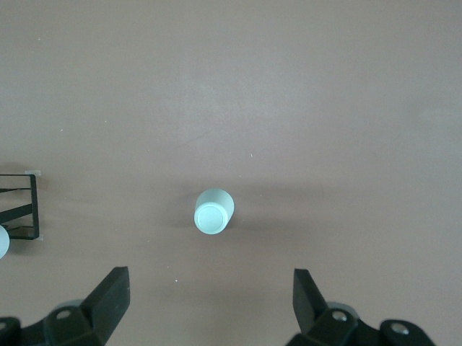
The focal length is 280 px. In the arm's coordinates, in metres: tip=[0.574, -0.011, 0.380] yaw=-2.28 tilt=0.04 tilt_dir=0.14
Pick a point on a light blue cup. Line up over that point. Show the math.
Light blue cup: at (215, 203)
Where the gripper would land: (230, 186)
Offset right in the picture ≈ -0.022 m
Offset up in the picture ≈ -0.015 m
Picture right, in the arm's axes = (cos(yaw), sin(yaw)) = (cos(-2.28), sin(-2.28)) = (-0.651, -0.759)
Picture up, in the arm's axes = (-sin(yaw), cos(yaw)) = (0.759, -0.651)
Move = offset right × picture right + offset up × picture up = -0.022 × (-0.651, -0.759) + (-0.015) × (0.759, -0.651) = (0.003, 0.026) m
Goal = tip + move = (0.574, -0.011) + (0.003, 0.026) = (0.577, 0.015) m
Length of the move = √(0.003² + 0.026²) = 0.026 m
Lined up already (within 0.02 m)? 0.026 ≥ 0.02, so no
